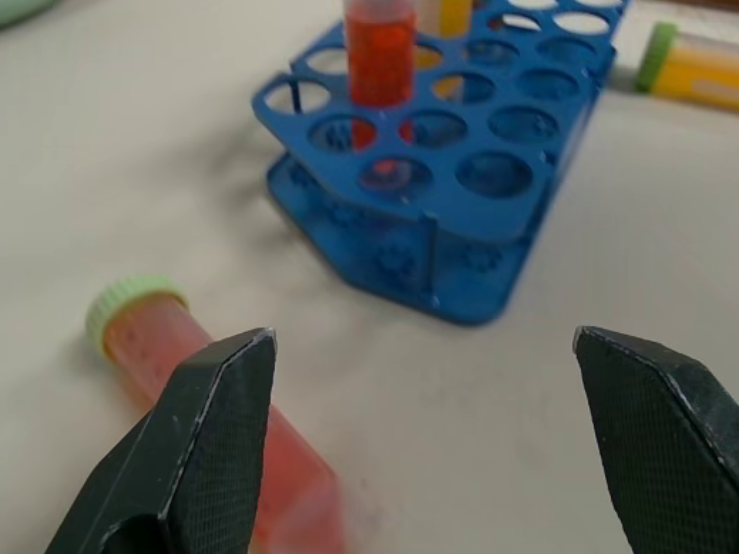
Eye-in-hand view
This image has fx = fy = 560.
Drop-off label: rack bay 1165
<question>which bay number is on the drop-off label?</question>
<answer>The label says rack bay 1165.</answer>
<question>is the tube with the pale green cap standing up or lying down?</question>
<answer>It's lying down on the table.</answer>
<question>How far from the camera would you say the spot at (493, 83) is in m?</question>
<answer>It's 0.247 m away.</answer>
<question>Given the spot at (410, 326) and the red tube @ (298, 489), return the one farther from the camera.</question>
<answer>The spot at (410, 326).</answer>
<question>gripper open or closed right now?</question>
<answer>The gripper is open.</answer>
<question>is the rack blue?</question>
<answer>Yes, it's blue.</answer>
<question>Could you work out the distance between the red tube @ (298, 489) and the spot at (22, 389) in m?</question>
<answer>approx 0.115 m</answer>
<question>Order the spot at (22, 389) and the spot at (389, 116) by distance to the camera: which is closest?</question>
<answer>The spot at (22, 389), I think.</answer>
